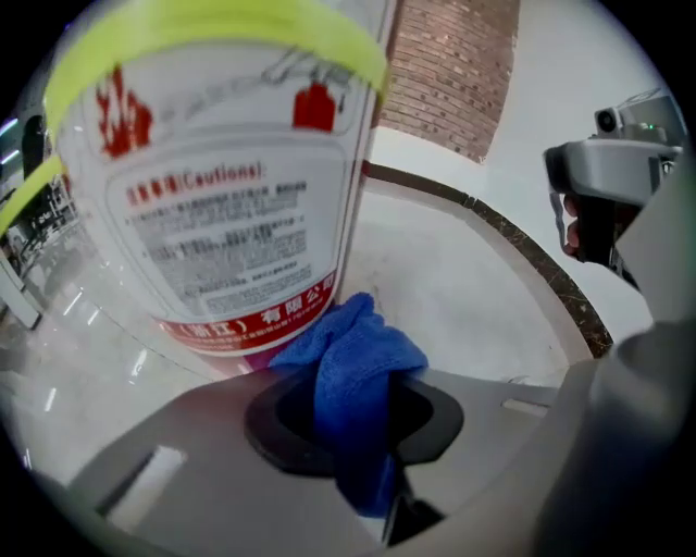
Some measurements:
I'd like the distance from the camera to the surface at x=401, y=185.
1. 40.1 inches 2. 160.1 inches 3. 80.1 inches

1

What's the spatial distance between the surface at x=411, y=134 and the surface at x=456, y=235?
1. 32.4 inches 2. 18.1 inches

1

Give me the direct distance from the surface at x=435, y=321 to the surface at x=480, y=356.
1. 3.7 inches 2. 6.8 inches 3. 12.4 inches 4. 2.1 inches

1

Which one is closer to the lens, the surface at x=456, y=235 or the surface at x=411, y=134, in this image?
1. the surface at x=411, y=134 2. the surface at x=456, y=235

2

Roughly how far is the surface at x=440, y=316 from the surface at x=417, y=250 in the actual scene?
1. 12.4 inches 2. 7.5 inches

2

